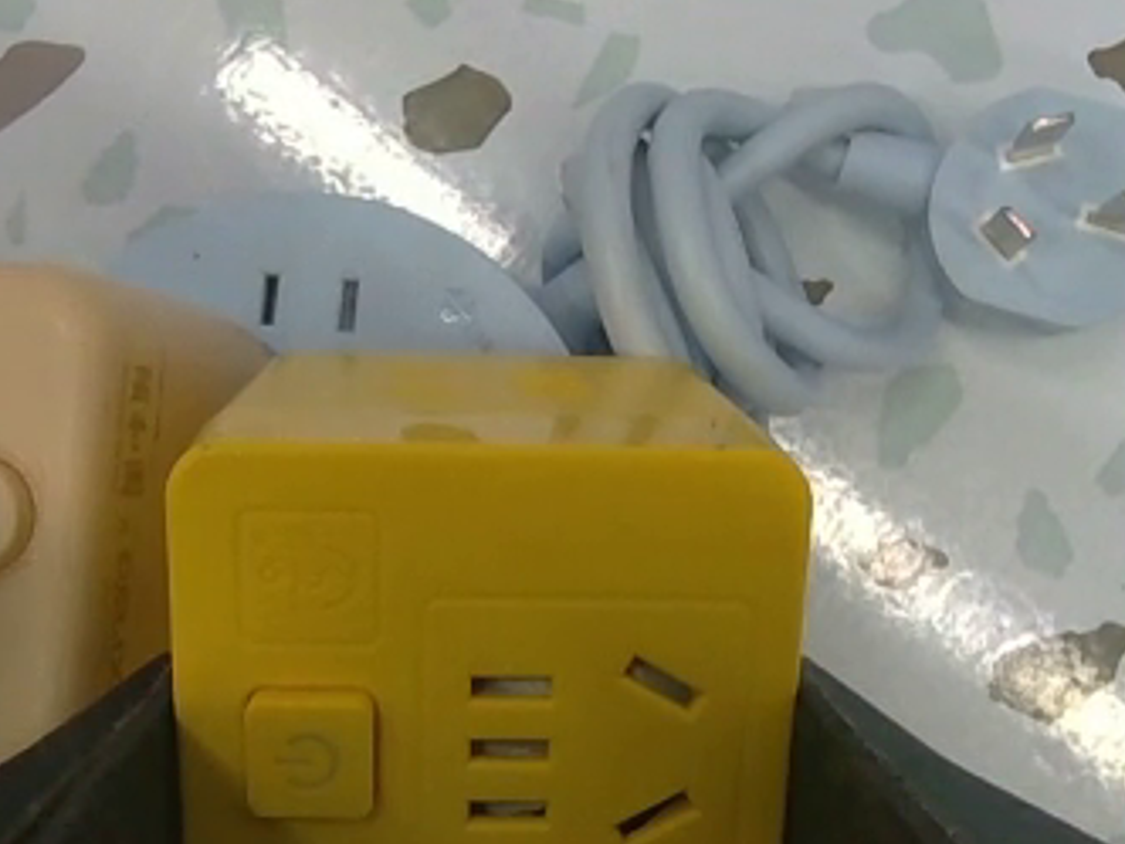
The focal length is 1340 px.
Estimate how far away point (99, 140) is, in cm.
23.6
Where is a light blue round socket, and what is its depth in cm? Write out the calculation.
Location: (1062, 191)
Edges: (1021, 318), (1094, 99)
Span in pixels = √((1094 - 1021)² + (318 - 99)²) = 231 px
Physical span ≈ 3.8 cm
Depth = focal length · physical span / span in pixels = 1340 · 3.8 / 231 = 22.0 cm
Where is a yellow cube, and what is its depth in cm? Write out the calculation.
Location: (489, 591)
Edges: (177, 686), (794, 686)
Span in pixels = 794 - 177 = 617 px
Physical span ≈ 5.7 cm
Depth = focal length · physical span / span in pixels = 1340 · 5.7 / 617 = 12.4 cm
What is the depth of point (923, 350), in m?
0.224
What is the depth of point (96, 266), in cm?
23.8
